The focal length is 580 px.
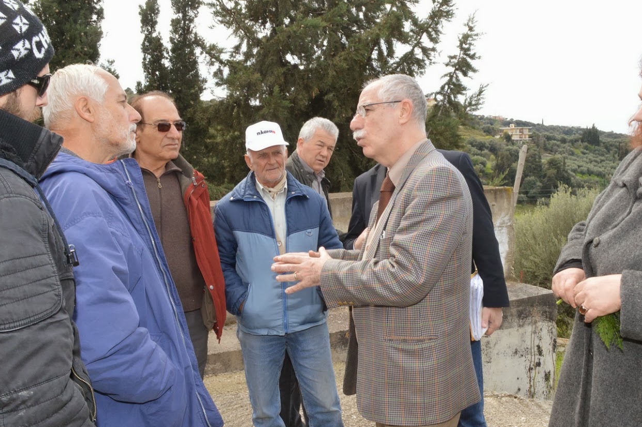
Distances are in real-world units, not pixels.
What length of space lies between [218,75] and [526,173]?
32.5 ft

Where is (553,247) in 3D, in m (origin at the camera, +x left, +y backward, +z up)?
(-4.78, -11.82, -0.70)

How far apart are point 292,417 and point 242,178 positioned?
7.01 m

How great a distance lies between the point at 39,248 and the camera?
1.24 m

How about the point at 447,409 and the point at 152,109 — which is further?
the point at 152,109

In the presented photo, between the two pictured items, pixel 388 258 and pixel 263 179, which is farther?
pixel 263 179

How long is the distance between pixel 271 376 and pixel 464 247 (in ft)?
5.24

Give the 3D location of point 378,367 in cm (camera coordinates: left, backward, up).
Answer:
(-23, -233, -62)

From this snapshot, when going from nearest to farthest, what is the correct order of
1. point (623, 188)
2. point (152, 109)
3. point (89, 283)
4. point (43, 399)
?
point (43, 399) < point (89, 283) < point (623, 188) < point (152, 109)

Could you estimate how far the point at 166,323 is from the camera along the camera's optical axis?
2039mm

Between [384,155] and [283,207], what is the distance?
3.55 feet

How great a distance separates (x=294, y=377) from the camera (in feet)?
13.6

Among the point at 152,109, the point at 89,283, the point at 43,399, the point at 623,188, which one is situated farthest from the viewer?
the point at 152,109

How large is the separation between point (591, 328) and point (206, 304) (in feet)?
6.54

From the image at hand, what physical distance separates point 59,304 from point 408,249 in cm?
132

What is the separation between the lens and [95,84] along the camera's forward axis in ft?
6.84

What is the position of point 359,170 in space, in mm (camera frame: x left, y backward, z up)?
(-675, -10219, 771)

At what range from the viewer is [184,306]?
323 cm

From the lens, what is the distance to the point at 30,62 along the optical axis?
1431mm

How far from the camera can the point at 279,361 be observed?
11.4ft

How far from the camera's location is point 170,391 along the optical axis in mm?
1894

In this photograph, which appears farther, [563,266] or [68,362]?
[563,266]

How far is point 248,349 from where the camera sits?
3.43 metres
